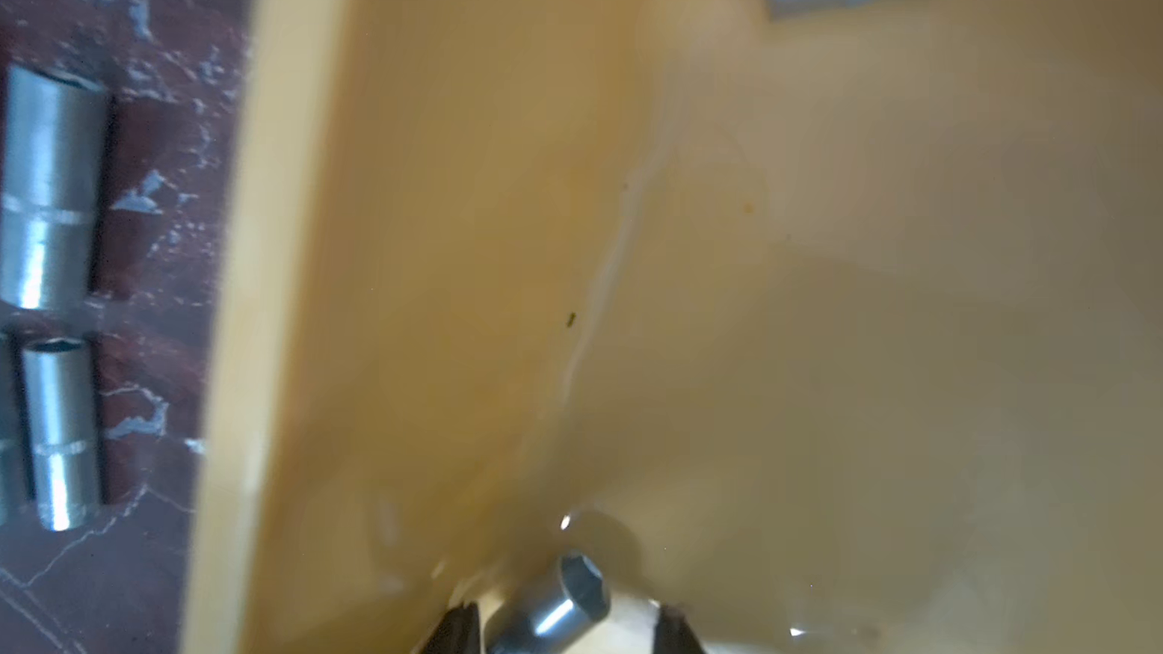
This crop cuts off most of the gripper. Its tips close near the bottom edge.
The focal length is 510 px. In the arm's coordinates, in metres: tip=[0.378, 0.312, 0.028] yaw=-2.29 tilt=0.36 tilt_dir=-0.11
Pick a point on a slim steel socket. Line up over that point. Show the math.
Slim steel socket: pixel (54, 105)
Where the gripper would land: (562, 634)
Offset right in the image ≈ -0.104 m
Offset up in the image ≈ 0.093 m
Image right, in the arm's axes = (cos(yaw), sin(yaw)) = (cos(-2.29), sin(-2.29)) = (-0.659, -0.752)
Image up, in the arm's axes = (-sin(yaw), cos(yaw)) = (0.752, -0.659)
Move = offset right × image right + offset up × image up = -0.104 × (-0.659, -0.752) + 0.093 × (0.752, -0.659) = (0.138, 0.017) m
New position = tip + move = (0.378, 0.312) + (0.138, 0.017) = (0.516, 0.329) m
Length of the move = √(0.138² + 0.017²) = 0.139 m
Lined up already (within 0.02 m)? 0.139 ≥ 0.02, so no
